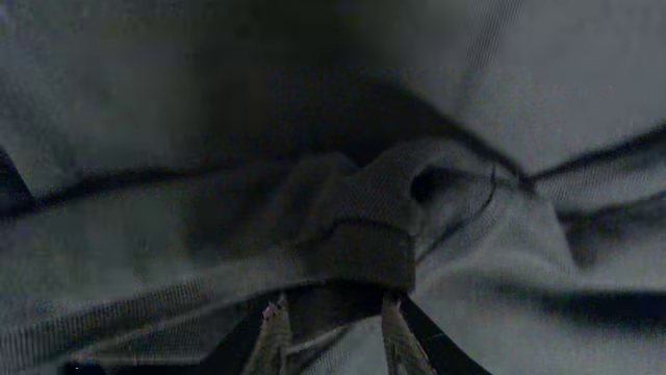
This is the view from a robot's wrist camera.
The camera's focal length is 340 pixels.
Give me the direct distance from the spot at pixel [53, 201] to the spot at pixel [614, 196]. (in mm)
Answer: The segment joining the spot at pixel [53, 201] and the spot at pixel [614, 196] has a length of 204 millimeters.
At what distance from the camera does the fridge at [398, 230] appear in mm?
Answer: I can't find the fridge in this picture.
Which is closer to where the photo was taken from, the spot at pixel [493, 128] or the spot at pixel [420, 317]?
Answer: The nearer to the camera, of the spot at pixel [493, 128] and the spot at pixel [420, 317], is the spot at pixel [420, 317].
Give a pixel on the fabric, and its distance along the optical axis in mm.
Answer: [363, 245], 105 millimeters
